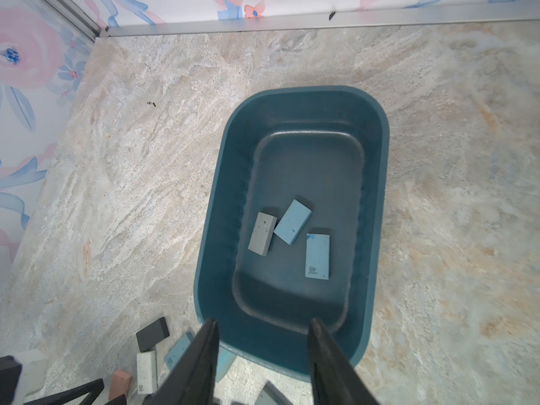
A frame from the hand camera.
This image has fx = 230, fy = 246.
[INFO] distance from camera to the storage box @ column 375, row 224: 19 centimeters
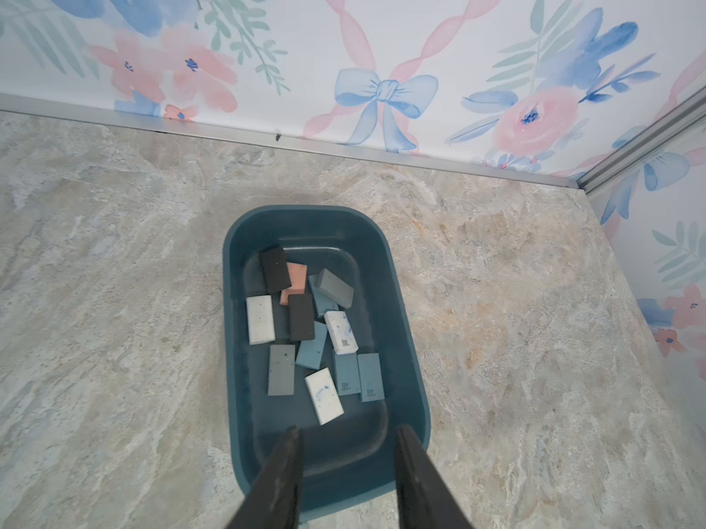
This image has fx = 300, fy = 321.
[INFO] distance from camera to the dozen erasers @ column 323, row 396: 29 centimeters
